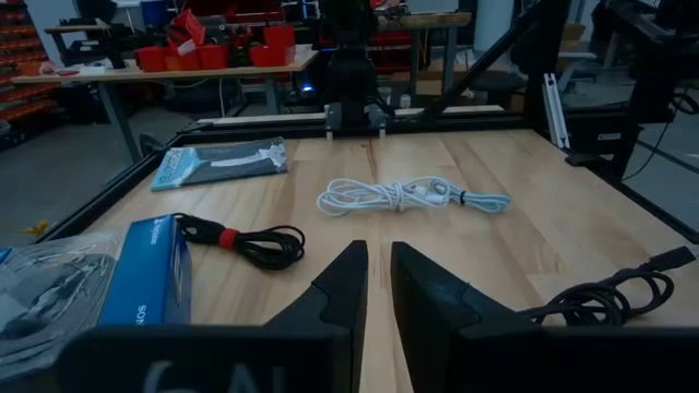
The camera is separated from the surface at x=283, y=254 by 1.3 ft.
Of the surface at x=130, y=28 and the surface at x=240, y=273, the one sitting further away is the surface at x=130, y=28.
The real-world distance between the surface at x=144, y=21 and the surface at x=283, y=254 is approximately 14.5 ft.
